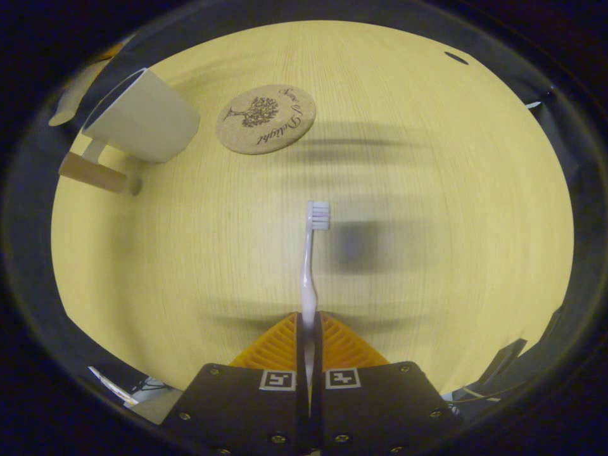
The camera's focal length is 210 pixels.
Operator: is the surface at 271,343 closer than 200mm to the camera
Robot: yes
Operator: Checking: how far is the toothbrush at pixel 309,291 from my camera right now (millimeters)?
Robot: 155mm
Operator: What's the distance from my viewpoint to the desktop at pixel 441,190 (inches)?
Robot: 6.3in
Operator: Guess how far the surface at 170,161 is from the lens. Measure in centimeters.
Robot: 18.4cm
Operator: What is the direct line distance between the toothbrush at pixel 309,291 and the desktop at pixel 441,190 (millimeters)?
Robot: 155mm
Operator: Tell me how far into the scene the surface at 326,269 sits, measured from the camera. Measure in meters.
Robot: 0.160m
